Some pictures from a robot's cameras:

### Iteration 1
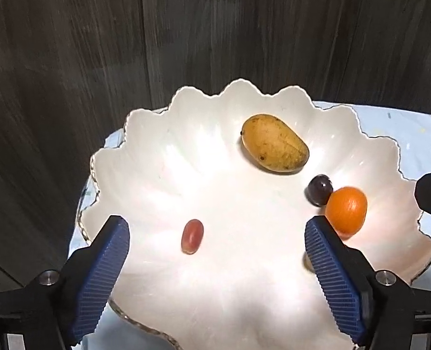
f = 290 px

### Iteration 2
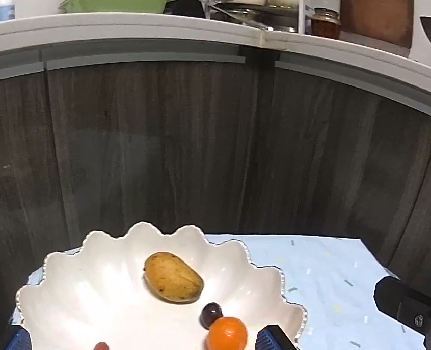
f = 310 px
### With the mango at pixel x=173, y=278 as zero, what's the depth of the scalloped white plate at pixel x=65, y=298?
-48 millimeters

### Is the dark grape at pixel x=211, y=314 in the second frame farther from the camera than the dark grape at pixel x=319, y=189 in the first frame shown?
Yes

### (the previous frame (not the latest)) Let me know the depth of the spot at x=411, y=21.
396 millimeters

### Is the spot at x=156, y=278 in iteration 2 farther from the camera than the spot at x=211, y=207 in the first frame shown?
Yes

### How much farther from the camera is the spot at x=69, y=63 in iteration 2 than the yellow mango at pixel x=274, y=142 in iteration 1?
92 millimeters

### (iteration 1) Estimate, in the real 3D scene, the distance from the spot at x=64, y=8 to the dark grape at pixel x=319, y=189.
340 millimeters

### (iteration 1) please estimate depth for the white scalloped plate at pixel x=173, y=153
288 millimeters

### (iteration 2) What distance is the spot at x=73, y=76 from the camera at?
387 millimeters

